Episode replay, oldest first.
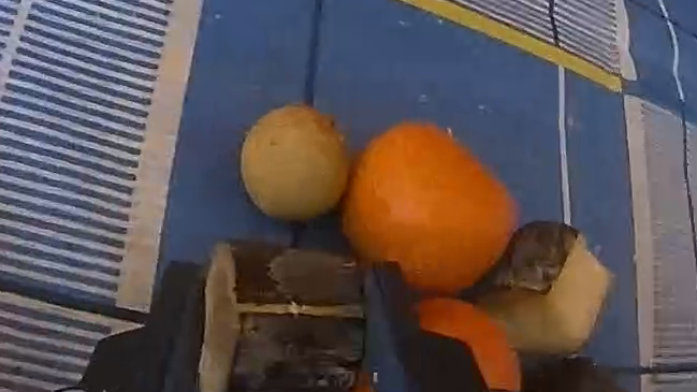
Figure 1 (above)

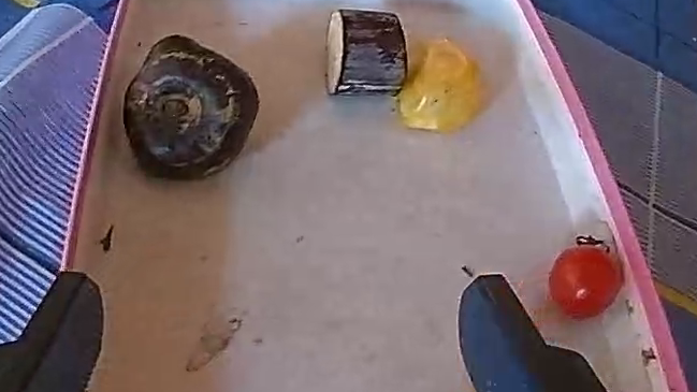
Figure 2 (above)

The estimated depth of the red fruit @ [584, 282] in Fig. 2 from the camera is 203 millimeters.
